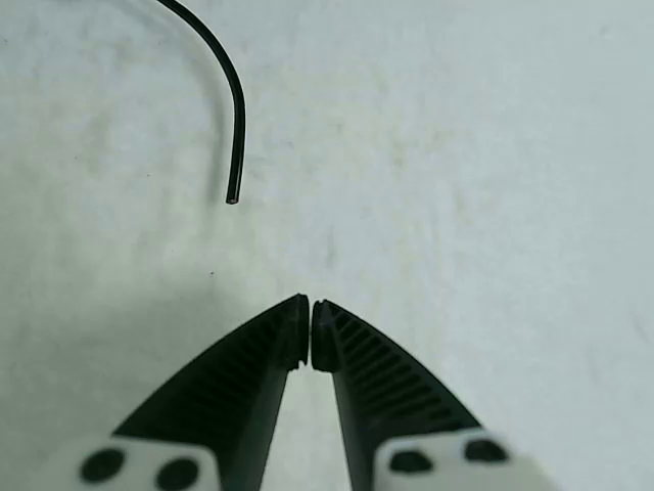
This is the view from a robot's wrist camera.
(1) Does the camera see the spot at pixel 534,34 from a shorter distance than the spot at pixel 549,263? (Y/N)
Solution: N.
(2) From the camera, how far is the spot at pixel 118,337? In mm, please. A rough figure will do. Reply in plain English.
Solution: Estimated at 169mm.
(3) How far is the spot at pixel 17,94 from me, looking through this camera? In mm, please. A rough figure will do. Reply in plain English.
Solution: It's roughly 193mm from the lens.
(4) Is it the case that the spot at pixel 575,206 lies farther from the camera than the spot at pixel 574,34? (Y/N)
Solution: N.
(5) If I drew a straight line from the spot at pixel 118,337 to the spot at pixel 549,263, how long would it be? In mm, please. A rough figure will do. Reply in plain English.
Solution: They're about 181mm apart.
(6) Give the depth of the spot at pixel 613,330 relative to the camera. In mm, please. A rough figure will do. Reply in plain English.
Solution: About 202mm from the camera.
